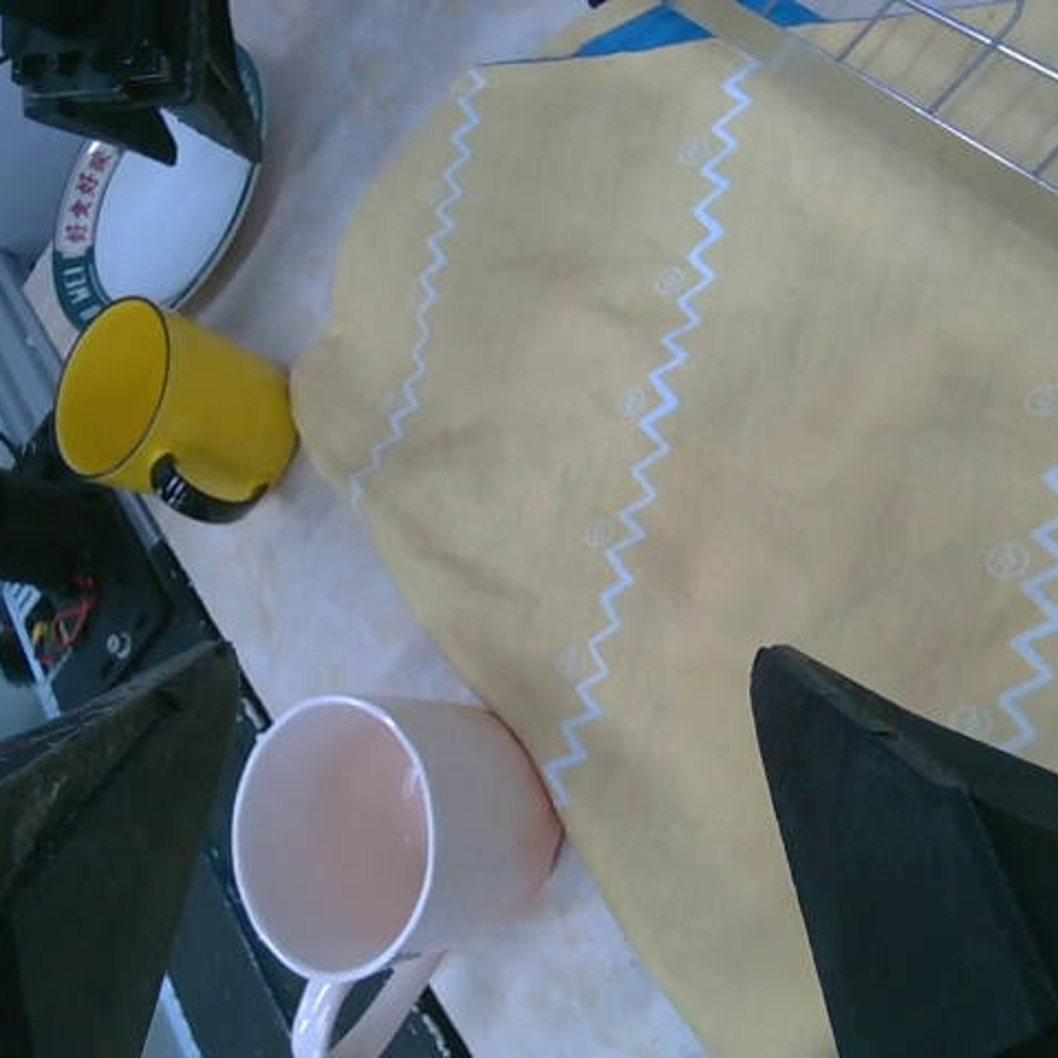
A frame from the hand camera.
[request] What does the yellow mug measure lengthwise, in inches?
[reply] 4.5 in
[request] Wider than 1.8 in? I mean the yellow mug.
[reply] Yes
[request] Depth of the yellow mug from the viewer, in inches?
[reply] 14.8 in
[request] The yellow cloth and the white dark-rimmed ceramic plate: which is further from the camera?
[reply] The white dark-rimmed ceramic plate
